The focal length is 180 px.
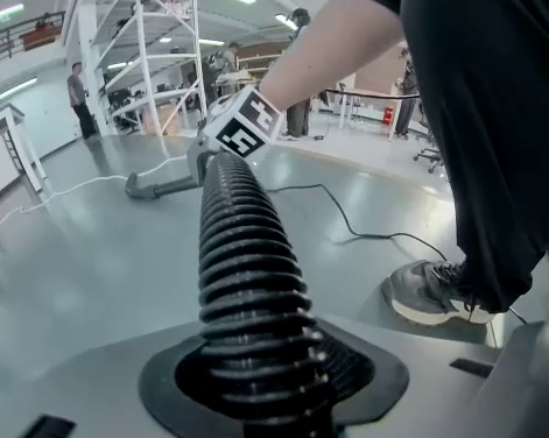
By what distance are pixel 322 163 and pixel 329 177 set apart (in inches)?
5.42

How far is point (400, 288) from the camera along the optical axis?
9.85 inches

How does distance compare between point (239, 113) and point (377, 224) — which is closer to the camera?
point (239, 113)

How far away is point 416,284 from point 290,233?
278mm

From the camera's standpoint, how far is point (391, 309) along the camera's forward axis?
0.261m

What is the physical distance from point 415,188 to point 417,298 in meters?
0.568

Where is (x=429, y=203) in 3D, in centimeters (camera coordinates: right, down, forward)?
(57.0, -6.6, 52.6)

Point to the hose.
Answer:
(245, 274)

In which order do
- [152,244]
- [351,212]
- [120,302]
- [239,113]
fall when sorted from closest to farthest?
[239,113] < [120,302] < [152,244] < [351,212]

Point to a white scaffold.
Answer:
(152, 41)

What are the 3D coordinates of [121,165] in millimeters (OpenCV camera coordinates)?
(-870, -317, 800)

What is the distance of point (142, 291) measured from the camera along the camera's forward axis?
0.899 ft

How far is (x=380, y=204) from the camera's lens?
1.681ft

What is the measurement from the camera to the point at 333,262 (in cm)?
34.6

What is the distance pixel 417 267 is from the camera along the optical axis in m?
0.263

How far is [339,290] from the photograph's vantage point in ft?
0.972

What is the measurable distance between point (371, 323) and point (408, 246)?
0.804 ft

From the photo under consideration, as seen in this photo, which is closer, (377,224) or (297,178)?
(377,224)

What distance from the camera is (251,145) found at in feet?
0.714
